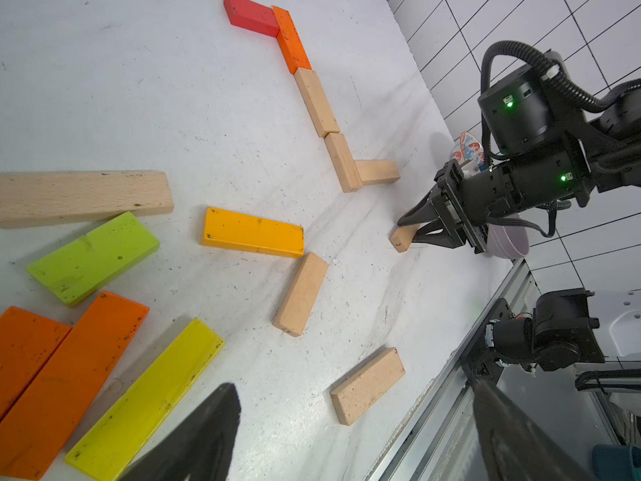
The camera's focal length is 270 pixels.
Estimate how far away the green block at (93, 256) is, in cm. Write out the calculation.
True size: about 3.1 cm
Edge pixels: (80, 237), (109, 279)
Size in the image = sqrt((109 - 80)^2 + (279 - 237)^2) = 51 px
Depth = focal length * true size / size in the image = 270 * 3.1 / 51 = 16.4 cm
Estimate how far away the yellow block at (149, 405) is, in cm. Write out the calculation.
True size: about 2.9 cm
Edge pixels: (129, 387), (164, 419)
Size in the image = sqrt((164 - 129)^2 + (419 - 387)^2) = 47 px
Depth = focal length * true size / size in the image = 270 * 2.9 / 47 = 16.7 cm
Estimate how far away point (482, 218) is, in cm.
30.9
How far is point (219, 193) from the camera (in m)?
0.252
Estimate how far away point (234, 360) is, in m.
0.218
